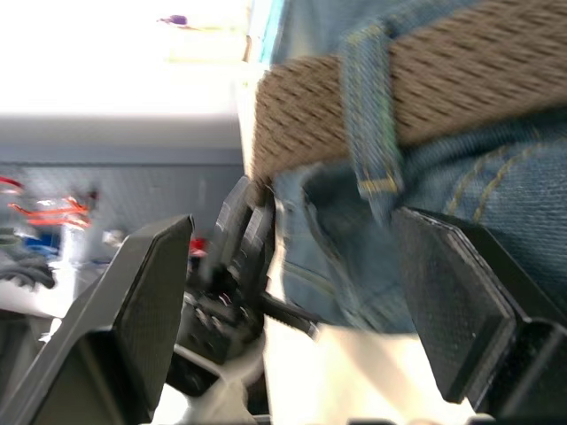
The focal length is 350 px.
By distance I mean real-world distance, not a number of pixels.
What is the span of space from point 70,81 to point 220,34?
0.426 m

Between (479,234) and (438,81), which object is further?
(438,81)

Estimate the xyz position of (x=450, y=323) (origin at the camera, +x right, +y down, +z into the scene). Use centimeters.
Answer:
(3.5, 2.4, 7.1)

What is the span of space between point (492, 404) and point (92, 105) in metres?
1.057

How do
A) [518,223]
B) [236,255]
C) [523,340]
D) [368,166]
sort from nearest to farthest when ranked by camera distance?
1. [523,340]
2. [518,223]
3. [368,166]
4. [236,255]

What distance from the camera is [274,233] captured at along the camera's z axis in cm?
19.4

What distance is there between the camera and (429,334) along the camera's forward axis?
0.264ft

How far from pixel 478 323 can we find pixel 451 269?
1.1cm

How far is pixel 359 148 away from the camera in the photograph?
106 mm

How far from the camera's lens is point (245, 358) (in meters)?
0.215

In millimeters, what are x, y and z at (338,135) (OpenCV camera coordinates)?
(18, -23, 110)

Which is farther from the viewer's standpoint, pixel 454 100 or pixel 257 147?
pixel 257 147

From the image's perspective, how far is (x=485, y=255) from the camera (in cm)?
6.5

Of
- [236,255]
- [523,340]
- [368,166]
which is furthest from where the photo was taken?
[236,255]

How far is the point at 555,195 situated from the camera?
79mm

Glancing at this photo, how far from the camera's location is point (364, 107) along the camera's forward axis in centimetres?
10.4

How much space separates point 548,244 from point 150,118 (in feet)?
3.295

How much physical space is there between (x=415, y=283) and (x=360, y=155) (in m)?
0.042

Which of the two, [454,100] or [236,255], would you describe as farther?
[236,255]

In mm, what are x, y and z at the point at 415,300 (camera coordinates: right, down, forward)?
(34, 23, 87)

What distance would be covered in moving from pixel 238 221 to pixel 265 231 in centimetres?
1.7

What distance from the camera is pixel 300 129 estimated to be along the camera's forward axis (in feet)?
0.376

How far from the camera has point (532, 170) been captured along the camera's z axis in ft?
0.278
